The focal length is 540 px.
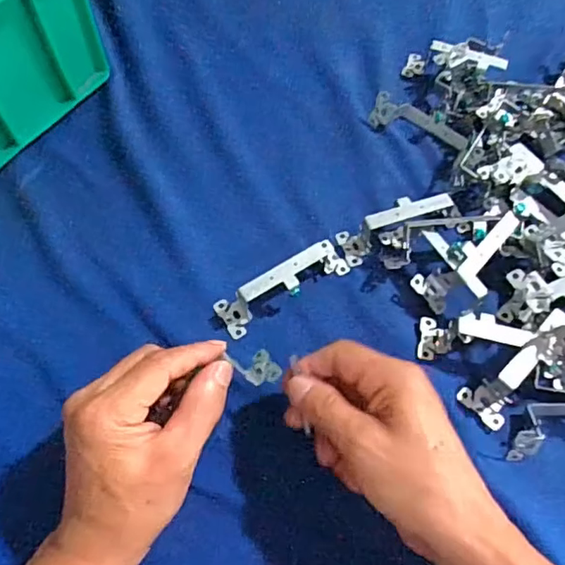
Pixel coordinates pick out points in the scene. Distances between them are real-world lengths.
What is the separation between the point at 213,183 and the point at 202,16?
8.49 inches

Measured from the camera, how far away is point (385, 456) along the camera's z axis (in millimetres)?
279

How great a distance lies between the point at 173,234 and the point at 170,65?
7.77 inches

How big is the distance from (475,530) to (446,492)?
0.022 metres

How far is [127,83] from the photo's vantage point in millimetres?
512

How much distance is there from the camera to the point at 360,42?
1.742ft

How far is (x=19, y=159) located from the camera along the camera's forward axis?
1.526 feet

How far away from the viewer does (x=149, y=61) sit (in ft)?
1.726

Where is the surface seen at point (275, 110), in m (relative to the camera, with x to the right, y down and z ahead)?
(-0.006, -0.157, 0.493)

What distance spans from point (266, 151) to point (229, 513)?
0.964 feet

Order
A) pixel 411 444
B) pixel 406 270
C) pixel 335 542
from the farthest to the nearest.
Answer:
pixel 406 270, pixel 335 542, pixel 411 444

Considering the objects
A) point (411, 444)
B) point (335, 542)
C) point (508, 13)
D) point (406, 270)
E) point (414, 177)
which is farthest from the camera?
point (508, 13)

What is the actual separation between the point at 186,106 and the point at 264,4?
157mm

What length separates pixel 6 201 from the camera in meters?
0.447

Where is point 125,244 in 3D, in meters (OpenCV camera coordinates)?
(-0.126, -0.031, 0.429)

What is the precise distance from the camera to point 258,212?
44.6 cm

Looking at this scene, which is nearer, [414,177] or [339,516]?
[339,516]

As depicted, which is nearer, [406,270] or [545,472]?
[545,472]

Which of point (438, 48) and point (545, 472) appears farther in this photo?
point (438, 48)

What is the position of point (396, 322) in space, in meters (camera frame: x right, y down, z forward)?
(0.084, 0.030, 0.398)

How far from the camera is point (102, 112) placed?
493 millimetres

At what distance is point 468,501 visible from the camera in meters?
0.275

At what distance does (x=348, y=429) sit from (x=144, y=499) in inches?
4.49
